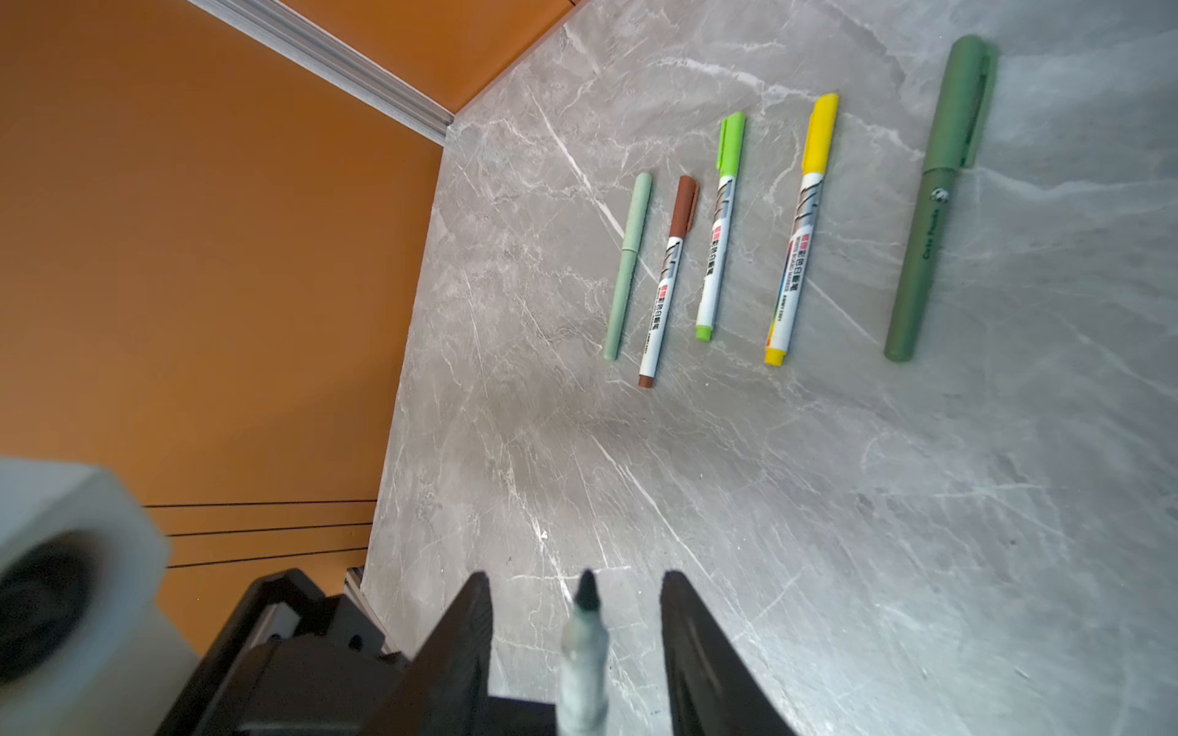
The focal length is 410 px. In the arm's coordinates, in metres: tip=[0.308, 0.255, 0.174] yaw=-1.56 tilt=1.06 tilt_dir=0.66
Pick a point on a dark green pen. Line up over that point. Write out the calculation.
Dark green pen: pixel (967, 85)
Going straight down, the gripper lands at: (823, 546)
Offset right in the image ~ 0.091 m
Offset up in the image ~ 0.184 m
Image right, in the arm's axes = (cos(yaw), sin(yaw)) = (cos(-1.56), sin(-1.56)) = (0.011, -1.000)
Image up, in the arm's axes = (-sin(yaw), cos(yaw)) = (1.000, 0.011)
Move = offset right * image right + offset up * image up = 0.091 * (0.011, -1.000) + 0.184 * (1.000, 0.011) = (0.185, -0.089) m
Target = tip + move = (0.308, 0.255) + (0.185, -0.089) = (0.493, 0.166) m
Length of the move = sqrt(0.185**2 + (-0.089)**2) = 0.205 m
Lined up before the move (within 0.02 m)? 0.205 >= 0.02, so no
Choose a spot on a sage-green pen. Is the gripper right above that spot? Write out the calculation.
Sage-green pen: pixel (632, 243)
Going straight down, the gripper lands at: (823, 546)
Offset right in the image ~ -0.101 m
Offset up in the image ~ 0.196 m
Image right, in the arm's axes = (cos(yaw), sin(yaw)) = (cos(-1.56), sin(-1.56)) = (0.011, -1.000)
Image up, in the arm's axes = (-sin(yaw), cos(yaw)) = (1.000, 0.011)
Move = offset right * image right + offset up * image up = -0.101 * (0.011, -1.000) + 0.196 * (1.000, 0.011) = (0.195, 0.103) m
Target = tip + move = (0.308, 0.255) + (0.195, 0.103) = (0.503, 0.358) m
Length of the move = sqrt(0.195**2 + 0.103**2) = 0.221 m
Lined up (within 0.02 m)? 0.221 >= 0.02, so no
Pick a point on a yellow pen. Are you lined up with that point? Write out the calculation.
Yellow pen: pixel (819, 134)
Going straight down, the gripper lands at: (823, 546)
Offset right in the image ~ 0.033 m
Offset up in the image ~ 0.200 m
Image right, in the arm's axes = (cos(yaw), sin(yaw)) = (cos(-1.56), sin(-1.56)) = (0.011, -1.000)
Image up, in the arm's axes = (-sin(yaw), cos(yaw)) = (1.000, 0.011)
Move = offset right * image right + offset up * image up = 0.033 * (0.011, -1.000) + 0.200 * (1.000, 0.011) = (0.200, -0.031) m
Target = tip + move = (0.308, 0.255) + (0.200, -0.031) = (0.508, 0.224) m
Length of the move = sqrt(0.200**2 + (-0.031)**2) = 0.202 m
Lined up (within 0.02 m)? 0.202 >= 0.02, so no
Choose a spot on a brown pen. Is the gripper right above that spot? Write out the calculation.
Brown pen: pixel (689, 187)
Going straight down, the gripper lands at: (823, 546)
Offset right in the image ~ -0.048 m
Offset up in the image ~ 0.214 m
Image right, in the arm's axes = (cos(yaw), sin(yaw)) = (cos(-1.56), sin(-1.56)) = (0.011, -1.000)
Image up, in the arm's axes = (-sin(yaw), cos(yaw)) = (1.000, 0.011)
Move = offset right * image right + offset up * image up = -0.048 * (0.011, -1.000) + 0.214 * (1.000, 0.011) = (0.213, 0.050) m
Target = tip + move = (0.308, 0.255) + (0.213, 0.050) = (0.521, 0.305) m
Length of the move = sqrt(0.213**2 + 0.050**2) = 0.219 m
Lined up (within 0.02 m)? 0.219 >= 0.02, so no
